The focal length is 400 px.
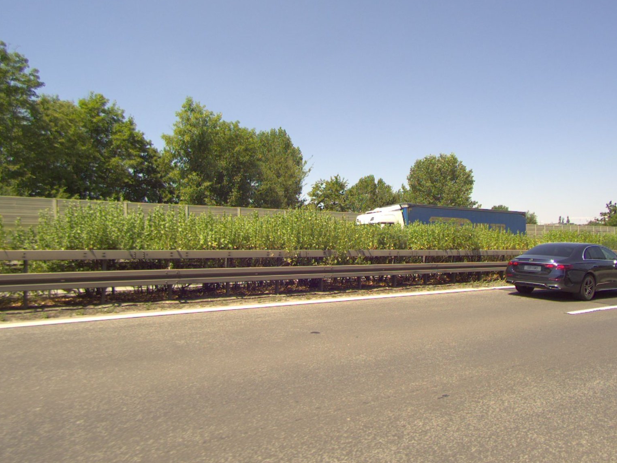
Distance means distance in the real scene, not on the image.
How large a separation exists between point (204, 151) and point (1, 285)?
29267 mm

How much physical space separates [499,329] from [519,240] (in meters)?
10.5

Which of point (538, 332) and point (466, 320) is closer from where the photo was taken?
point (538, 332)

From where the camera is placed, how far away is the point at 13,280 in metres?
7.29

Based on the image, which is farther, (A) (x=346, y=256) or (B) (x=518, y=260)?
(A) (x=346, y=256)

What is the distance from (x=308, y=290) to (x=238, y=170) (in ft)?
87.4

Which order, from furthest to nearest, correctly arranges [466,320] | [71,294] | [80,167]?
1. [80,167]
2. [71,294]
3. [466,320]

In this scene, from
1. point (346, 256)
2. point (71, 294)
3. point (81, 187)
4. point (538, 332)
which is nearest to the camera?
point (538, 332)

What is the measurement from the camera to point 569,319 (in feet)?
24.0

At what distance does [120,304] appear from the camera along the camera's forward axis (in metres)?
8.05

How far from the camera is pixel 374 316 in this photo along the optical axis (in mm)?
7321

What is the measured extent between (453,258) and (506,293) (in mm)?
3252

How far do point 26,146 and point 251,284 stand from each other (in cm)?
2867

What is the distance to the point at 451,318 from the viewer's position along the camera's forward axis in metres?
7.29

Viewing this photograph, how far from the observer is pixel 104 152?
3476 cm

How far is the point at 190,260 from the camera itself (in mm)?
9629

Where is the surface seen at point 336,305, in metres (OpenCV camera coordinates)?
(0.61, 1.54, 8.63)

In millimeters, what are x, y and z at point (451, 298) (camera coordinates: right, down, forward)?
(3518, 1584, 9727)

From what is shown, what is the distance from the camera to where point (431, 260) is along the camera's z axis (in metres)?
12.6

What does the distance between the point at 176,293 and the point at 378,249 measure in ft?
19.2

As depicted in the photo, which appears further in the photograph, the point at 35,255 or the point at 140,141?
the point at 140,141

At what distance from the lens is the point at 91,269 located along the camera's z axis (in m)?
7.88

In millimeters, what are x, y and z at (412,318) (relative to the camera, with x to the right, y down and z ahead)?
(1868, 1507, 7147)
